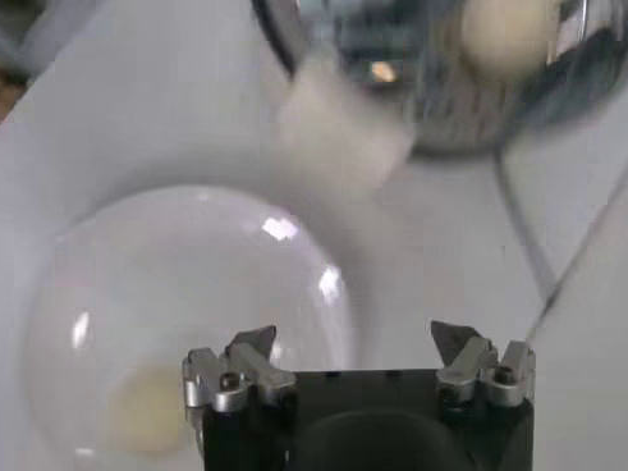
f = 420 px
- pixel of the plate: x=189, y=282
- pixel x=292, y=327 depth value (cm): 44.8
